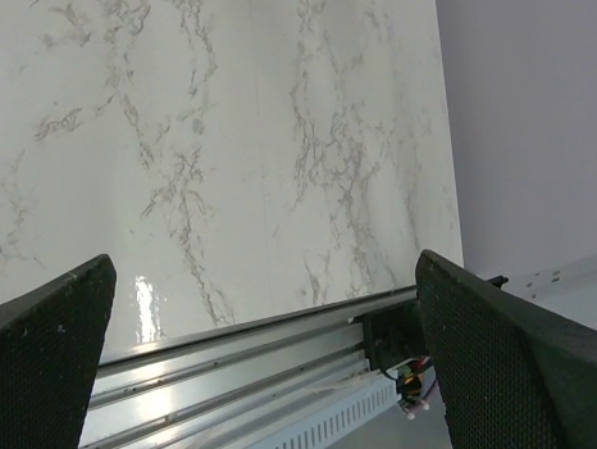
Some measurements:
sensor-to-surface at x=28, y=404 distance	0.097 m
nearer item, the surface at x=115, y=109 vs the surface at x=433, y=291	the surface at x=433, y=291
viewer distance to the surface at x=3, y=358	0.086 m
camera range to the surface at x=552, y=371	0.082 m
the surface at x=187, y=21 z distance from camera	0.415 m
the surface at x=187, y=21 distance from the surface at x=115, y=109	0.116 m
